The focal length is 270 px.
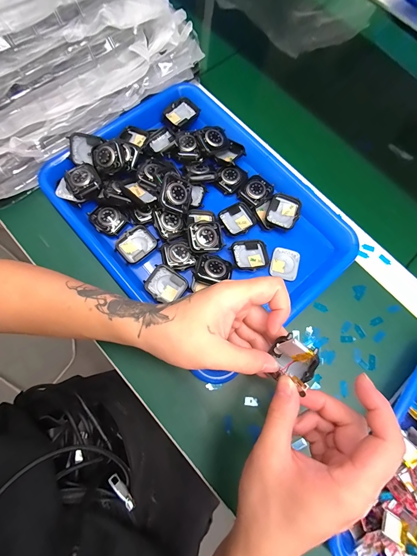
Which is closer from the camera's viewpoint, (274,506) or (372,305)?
(274,506)

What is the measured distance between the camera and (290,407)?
0.207 m

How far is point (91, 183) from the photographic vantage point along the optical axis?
0.318 m

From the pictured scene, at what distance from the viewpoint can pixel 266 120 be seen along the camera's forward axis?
52.7 cm

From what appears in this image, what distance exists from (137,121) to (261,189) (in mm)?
189

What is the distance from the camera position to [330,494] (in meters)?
0.166

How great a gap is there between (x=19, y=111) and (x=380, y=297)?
1.521 feet

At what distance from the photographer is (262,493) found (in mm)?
183

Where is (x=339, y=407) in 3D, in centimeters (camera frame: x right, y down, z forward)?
(10.1, 10.0, 20.8)

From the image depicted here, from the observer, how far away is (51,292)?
25.4 cm

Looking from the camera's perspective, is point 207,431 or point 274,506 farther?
point 207,431

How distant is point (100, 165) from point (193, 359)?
26.5 cm

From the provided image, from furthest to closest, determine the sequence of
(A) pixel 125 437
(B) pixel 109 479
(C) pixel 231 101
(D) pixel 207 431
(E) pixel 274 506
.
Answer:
(C) pixel 231 101 > (A) pixel 125 437 > (B) pixel 109 479 > (D) pixel 207 431 > (E) pixel 274 506

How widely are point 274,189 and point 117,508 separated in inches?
16.90

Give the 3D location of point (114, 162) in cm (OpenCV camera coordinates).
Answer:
(-11.5, -14.0, 32.9)

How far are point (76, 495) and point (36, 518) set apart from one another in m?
0.046

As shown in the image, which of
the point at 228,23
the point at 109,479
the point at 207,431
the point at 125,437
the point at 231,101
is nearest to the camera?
the point at 207,431

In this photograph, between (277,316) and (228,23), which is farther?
(228,23)

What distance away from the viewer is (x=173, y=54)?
1.106 ft

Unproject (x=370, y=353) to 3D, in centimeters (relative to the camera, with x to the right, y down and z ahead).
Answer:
(18.8, 8.8, 31.5)

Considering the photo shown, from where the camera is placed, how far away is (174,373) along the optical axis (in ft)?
0.993

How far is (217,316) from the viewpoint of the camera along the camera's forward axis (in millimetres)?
211

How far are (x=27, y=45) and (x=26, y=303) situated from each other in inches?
9.85
